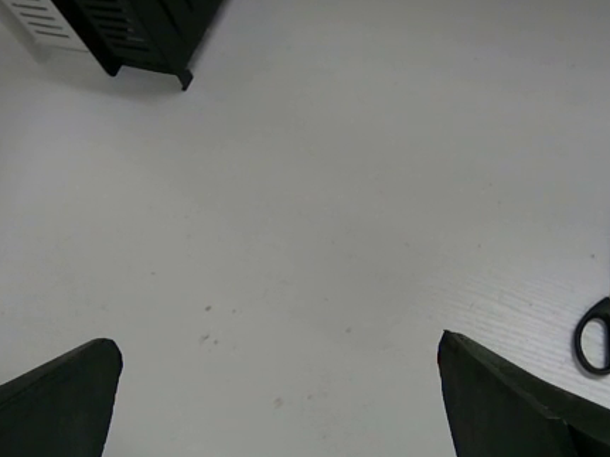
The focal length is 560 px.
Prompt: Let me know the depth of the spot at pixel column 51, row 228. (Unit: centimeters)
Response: About 57.6 centimeters from the camera.

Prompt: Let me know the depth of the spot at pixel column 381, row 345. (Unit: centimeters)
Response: About 44.9 centimeters from the camera.

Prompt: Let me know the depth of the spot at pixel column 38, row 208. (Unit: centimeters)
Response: About 59.1 centimeters from the camera.

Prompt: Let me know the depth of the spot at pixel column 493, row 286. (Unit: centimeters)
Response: About 45.1 centimeters from the camera.

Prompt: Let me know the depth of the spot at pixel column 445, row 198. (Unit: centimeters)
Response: About 49.4 centimeters from the camera.

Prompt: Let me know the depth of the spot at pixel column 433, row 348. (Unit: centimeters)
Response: About 43.9 centimeters from the camera.

